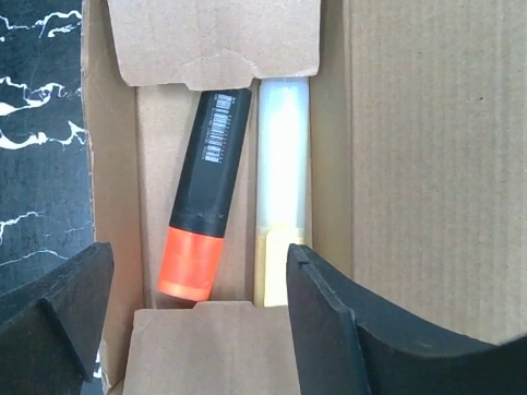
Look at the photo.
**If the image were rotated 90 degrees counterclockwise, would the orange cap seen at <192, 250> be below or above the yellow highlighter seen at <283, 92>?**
below

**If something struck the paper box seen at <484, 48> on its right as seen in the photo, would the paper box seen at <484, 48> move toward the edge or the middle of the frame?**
the middle

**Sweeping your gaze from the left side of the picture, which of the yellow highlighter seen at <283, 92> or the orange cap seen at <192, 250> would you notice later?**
the yellow highlighter

